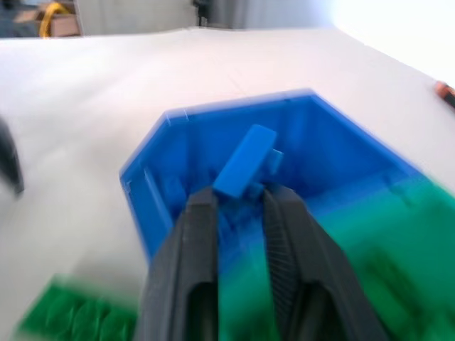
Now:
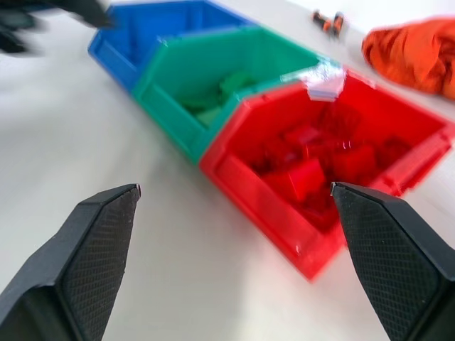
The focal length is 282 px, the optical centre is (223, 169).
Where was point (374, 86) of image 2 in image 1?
out of view
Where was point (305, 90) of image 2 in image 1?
out of view
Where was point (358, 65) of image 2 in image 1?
out of view
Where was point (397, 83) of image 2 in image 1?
out of view
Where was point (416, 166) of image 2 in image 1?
out of view
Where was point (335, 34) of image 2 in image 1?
out of view
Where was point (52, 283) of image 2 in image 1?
on the gripper
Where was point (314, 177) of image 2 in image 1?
out of view
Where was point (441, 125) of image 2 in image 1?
out of view
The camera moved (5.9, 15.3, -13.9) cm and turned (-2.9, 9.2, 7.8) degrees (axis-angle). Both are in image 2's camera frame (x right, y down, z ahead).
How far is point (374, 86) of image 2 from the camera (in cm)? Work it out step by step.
In image 1: out of view, so can't triangulate
Depth by eye ≈ 28.0 cm
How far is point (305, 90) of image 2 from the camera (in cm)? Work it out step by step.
In image 1: out of view, so can't triangulate
Depth by eye ≈ 25.9 cm
